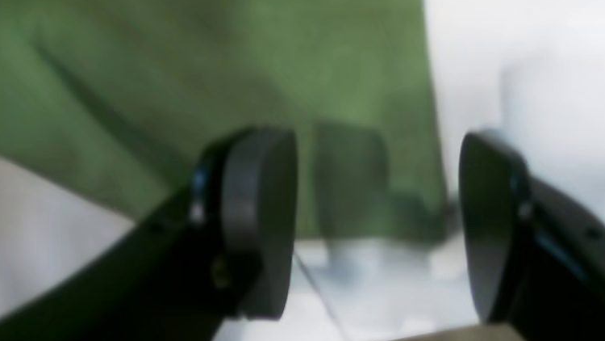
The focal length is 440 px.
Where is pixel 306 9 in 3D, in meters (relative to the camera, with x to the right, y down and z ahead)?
(0.002, -0.043, 0.123)

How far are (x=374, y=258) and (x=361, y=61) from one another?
6.4cm

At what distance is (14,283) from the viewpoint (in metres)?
0.215

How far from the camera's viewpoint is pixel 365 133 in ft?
0.423

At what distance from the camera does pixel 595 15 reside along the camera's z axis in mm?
98

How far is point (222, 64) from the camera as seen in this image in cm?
12.9

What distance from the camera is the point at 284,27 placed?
0.408ft

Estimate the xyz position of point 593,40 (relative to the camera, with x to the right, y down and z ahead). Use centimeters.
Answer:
(7.1, -3.2, 9.9)

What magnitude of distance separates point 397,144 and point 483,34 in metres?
0.037

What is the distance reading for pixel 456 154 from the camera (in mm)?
121

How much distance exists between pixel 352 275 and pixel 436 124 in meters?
0.061

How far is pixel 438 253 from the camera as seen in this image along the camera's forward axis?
13.6 cm

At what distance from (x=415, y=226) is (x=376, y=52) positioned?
5.4 cm

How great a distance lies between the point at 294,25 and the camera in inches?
4.90

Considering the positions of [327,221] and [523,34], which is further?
[327,221]

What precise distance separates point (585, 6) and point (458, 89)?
3.5 cm

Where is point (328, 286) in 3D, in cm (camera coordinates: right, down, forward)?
(1.0, 4.1, 15.5)

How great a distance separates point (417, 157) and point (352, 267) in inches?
1.82

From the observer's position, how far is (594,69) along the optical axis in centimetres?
10.1
